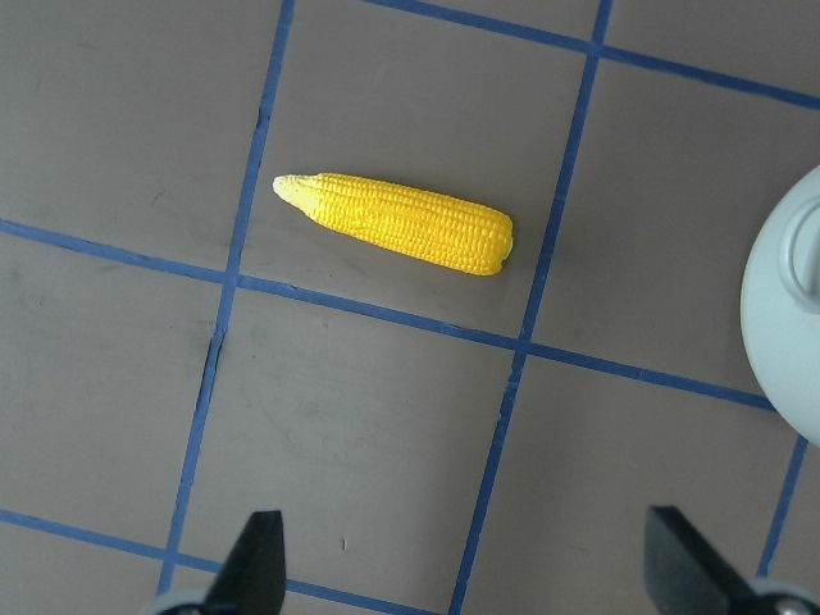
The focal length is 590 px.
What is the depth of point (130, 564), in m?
0.49
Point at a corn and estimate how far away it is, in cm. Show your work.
Position in the image: (440, 229)
Endpoints: (273, 183), (510, 248)
Span in the image = sqrt((510 - 273)^2 + (248 - 183)^2) = 246 px
Physical span: about 18.4 cm
Distance = focal length * physical span / span in the image = 590 * 18.4 / 246 = 44.1 cm
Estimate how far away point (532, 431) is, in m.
0.48
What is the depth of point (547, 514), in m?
0.49
